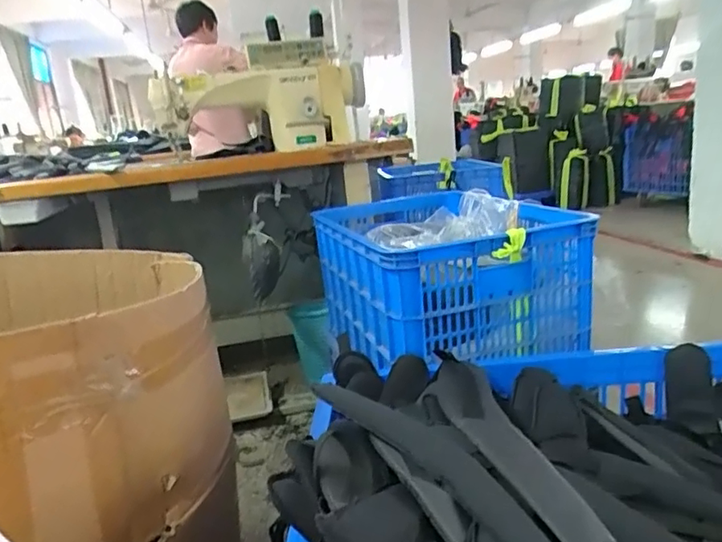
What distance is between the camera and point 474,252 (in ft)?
2.965

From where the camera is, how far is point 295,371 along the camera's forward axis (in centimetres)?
181.9

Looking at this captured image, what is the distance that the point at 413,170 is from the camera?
201.2cm

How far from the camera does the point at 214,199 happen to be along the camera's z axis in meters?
1.599

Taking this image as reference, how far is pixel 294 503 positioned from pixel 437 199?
1034 millimetres

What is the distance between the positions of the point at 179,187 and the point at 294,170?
1.028 feet

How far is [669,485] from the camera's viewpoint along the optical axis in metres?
0.640

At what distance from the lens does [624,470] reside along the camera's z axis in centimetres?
66.8

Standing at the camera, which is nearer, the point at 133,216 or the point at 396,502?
the point at 396,502

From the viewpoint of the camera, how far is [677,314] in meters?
2.335

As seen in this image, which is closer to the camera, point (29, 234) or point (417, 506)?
point (417, 506)

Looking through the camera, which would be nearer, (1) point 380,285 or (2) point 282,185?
(1) point 380,285

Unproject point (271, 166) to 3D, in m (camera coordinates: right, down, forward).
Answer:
(-0.233, -0.273, 1.456)

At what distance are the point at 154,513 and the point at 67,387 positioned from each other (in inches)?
7.92

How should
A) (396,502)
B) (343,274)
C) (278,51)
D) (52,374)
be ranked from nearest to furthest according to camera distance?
(396,502)
(52,374)
(343,274)
(278,51)

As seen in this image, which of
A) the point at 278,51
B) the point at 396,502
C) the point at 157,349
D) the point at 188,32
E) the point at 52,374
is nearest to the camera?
the point at 396,502

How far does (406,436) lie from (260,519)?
764 millimetres

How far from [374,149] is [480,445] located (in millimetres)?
963

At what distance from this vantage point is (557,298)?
1014mm

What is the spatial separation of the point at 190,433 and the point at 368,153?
919 mm

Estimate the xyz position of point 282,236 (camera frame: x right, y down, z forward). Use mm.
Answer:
(-253, -110, 1802)

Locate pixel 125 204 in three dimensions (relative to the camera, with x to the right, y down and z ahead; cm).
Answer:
(-67.2, -18.9, 159.3)

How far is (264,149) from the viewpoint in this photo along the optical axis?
5.226 ft
